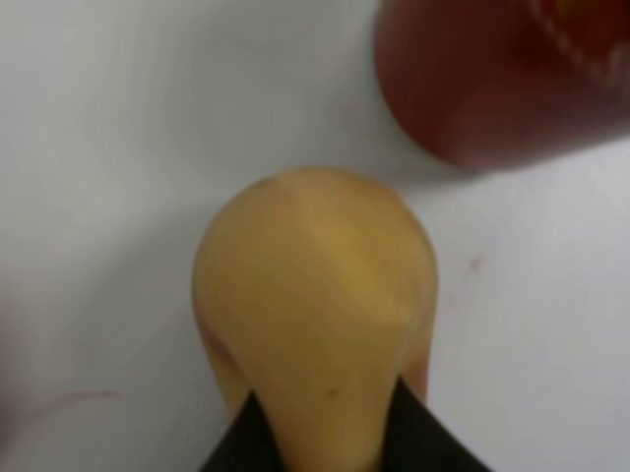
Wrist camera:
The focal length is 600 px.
Depth to the spot at pixel x=497, y=204, please. [centimeters]
16.1 centimeters
The spot at pixel x=30, y=295 is how far from the camera (centimeters)?
14.4 centimeters
How far is the spot at pixel x=77, y=165 from me, looking through this camera (centimeters)?
14.6 centimeters
Compute the depth of the spot at pixel x=8, y=184 in camera coordinates. [centimeters]
14.4 centimeters
what is distance between the spot at pixel x=8, y=184 and the spot at pixel x=57, y=72
[centimeters]
2.9 centimeters
Find the depth of the spot at pixel x=61, y=173. [centimeters]
14.6 centimeters
How far is the spot at pixel x=91, y=145 to the spot at pixel x=497, y=204 (centimeters)?
10.5 centimeters
